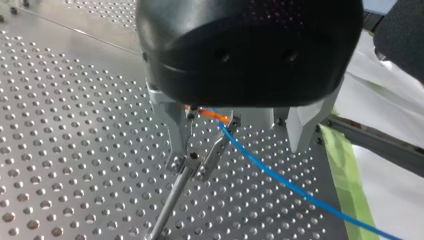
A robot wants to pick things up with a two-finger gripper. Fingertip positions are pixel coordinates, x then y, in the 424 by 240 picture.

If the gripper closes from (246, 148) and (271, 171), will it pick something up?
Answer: No

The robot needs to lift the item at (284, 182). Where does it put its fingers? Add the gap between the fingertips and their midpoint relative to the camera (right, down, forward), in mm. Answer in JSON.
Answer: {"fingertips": [[256, 182], [270, 161]], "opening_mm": 47, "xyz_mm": [62, 54, 389]}

